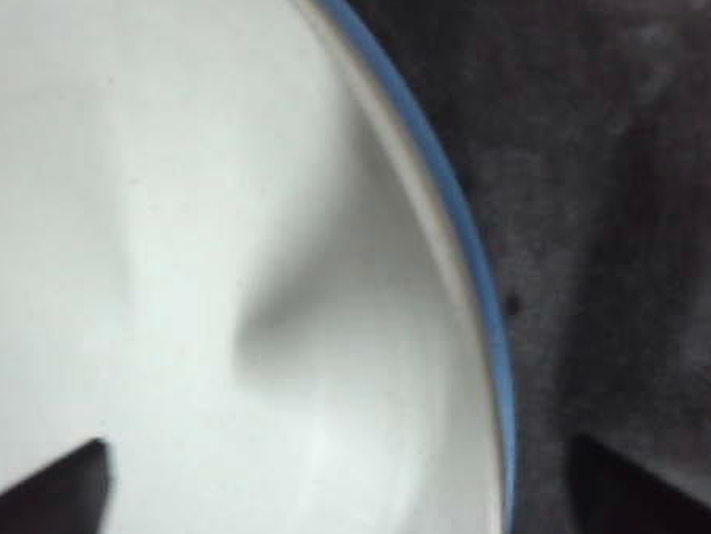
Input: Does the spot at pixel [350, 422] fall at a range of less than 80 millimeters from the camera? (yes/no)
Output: no
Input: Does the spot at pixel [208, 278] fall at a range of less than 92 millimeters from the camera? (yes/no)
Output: no
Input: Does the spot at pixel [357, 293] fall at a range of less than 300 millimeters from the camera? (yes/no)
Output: yes
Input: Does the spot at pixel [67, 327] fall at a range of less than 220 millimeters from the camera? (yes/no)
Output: yes
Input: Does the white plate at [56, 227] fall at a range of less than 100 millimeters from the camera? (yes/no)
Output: no
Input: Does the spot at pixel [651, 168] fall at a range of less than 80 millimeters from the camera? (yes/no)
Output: no
